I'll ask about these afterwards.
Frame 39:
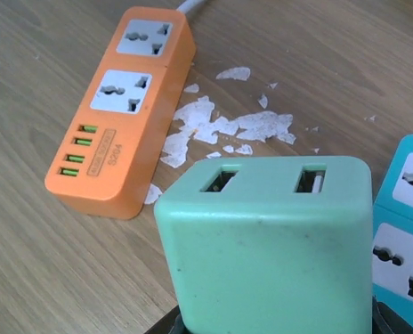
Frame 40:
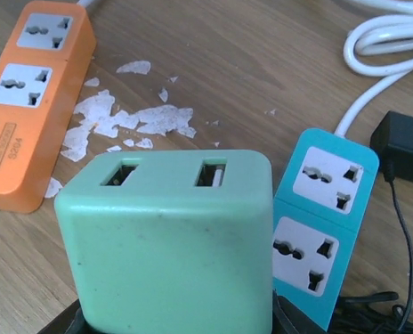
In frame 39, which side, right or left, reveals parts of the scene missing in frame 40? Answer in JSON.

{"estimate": "left"}

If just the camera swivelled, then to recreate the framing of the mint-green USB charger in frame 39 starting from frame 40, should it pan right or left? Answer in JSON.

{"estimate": "left"}

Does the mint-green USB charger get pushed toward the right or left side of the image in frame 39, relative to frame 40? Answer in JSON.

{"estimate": "right"}

